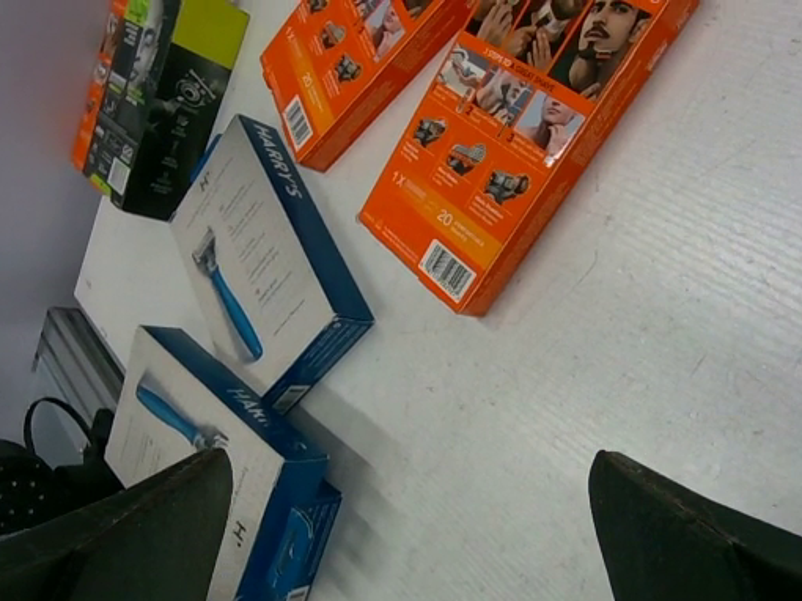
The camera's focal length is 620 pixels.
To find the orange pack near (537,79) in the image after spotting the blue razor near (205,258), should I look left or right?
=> right
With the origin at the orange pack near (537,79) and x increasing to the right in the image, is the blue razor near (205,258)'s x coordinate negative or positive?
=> negative
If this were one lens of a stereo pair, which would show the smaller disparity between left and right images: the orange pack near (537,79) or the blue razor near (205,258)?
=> the blue razor
